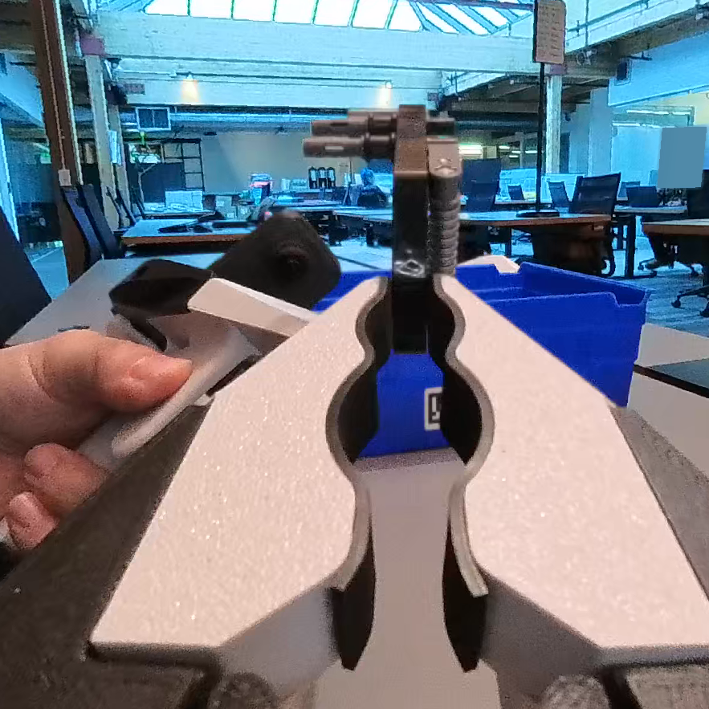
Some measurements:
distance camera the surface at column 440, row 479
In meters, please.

0.397 m

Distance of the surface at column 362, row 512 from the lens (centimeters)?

7.8 cm

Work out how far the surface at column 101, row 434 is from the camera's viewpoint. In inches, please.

8.9 in

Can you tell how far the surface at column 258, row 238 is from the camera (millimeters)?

302 mm

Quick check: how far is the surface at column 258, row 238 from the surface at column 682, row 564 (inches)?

10.2 in

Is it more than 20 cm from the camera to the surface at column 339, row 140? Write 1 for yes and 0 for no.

0

